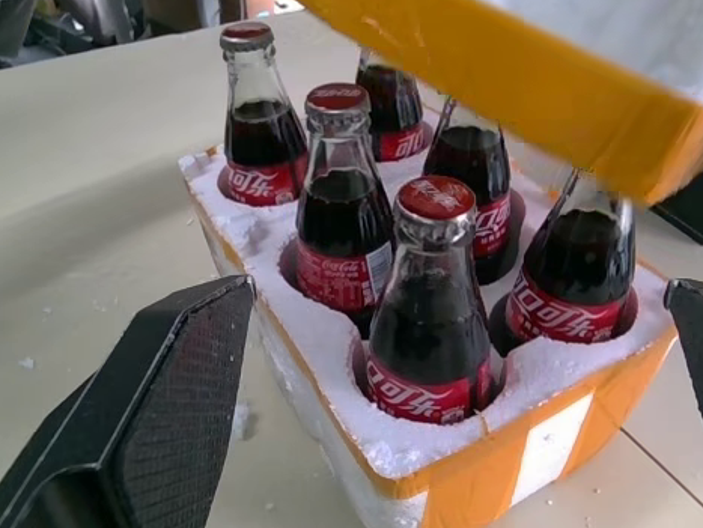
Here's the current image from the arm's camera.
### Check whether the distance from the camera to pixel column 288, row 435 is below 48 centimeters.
Yes

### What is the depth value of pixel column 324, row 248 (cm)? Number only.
28.2

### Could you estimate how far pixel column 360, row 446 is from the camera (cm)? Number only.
22.3

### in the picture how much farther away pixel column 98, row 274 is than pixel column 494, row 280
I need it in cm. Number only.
11.1

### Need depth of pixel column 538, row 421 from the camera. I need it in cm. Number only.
23.9

